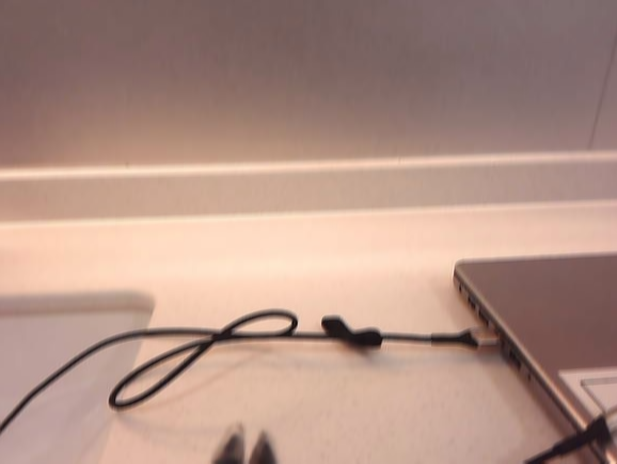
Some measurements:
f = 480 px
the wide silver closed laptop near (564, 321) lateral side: right
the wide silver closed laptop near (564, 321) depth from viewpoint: 295 mm
